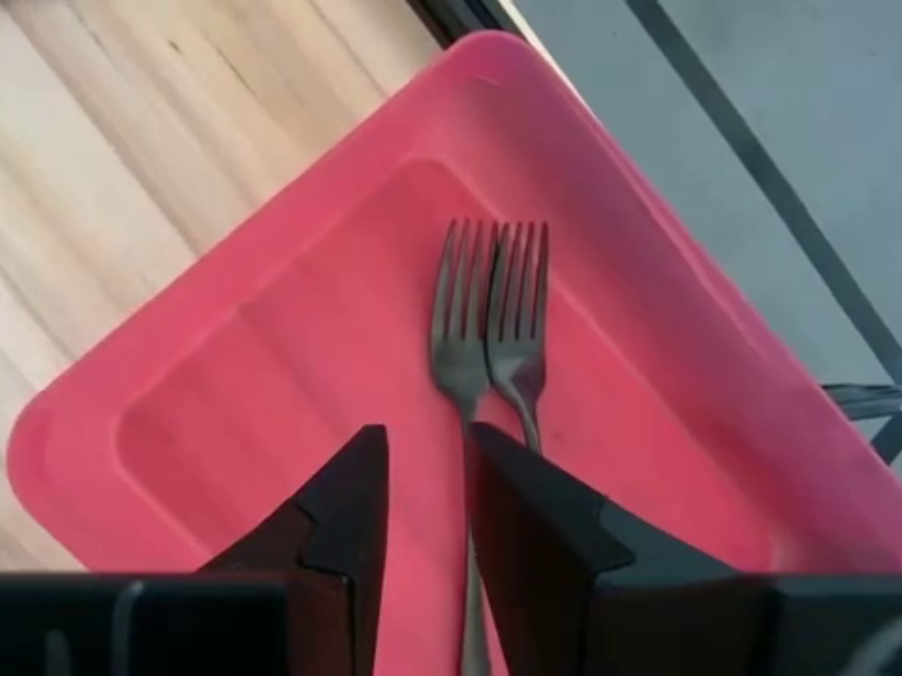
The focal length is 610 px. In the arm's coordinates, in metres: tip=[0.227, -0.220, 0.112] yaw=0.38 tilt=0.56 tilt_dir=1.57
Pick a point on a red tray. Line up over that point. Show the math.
Red tray: at (248, 376)
Spot straight below the gripper: (334, 443)
Gap right in the picture ≈ -0.031 m
Gap up in the picture ≈ 0.023 m
Picture right, in the arm's axes = (cos(yaw), sin(yaw)) = (cos(0.38), sin(0.38)) = (0.929, 0.371)
Picture up, in the arm's axes = (-sin(yaw), cos(yaw)) = (-0.371, 0.929)
Move = gap right × picture right + gap up × picture up = -0.031 × (0.929, 0.371) + 0.023 × (-0.371, 0.929) = (-0.037, 0.010) m
New position = tip + move = (0.227, -0.220) + (-0.037, 0.010) = (0.190, -0.210) m
Distance to move = √((-0.037)² + 0.010²) = 0.038 m
Lined up before moving (within 0.02 m)? 0.038 ≥ 0.02, so no
